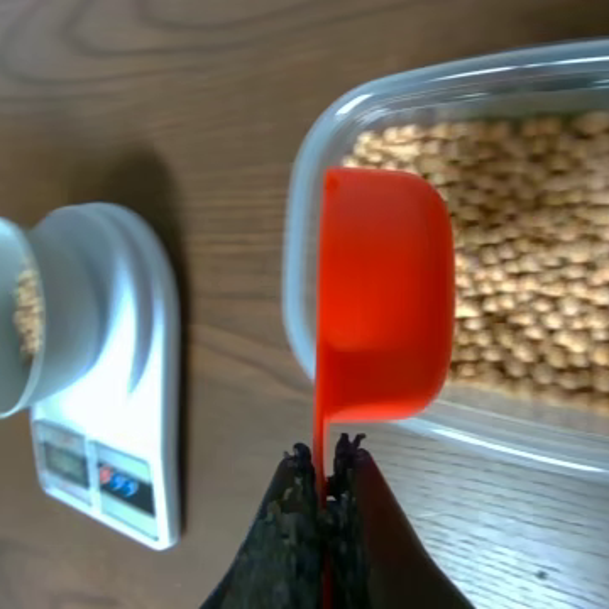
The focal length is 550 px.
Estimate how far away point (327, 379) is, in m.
0.098
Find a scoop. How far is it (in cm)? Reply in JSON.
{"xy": [386, 281], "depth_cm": 10.1}
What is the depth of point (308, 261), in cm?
20.6
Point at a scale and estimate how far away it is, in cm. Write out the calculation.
Position in the image: (104, 423)
Edges: (105, 203), (105, 523)
Span in pixels = 523 - 203 = 320 px
Real span ~ 22.1 cm
Depth = focal length * real span / span in pixels = 550 * 22.1 / 320 = 38.0 cm
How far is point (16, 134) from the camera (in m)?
0.473
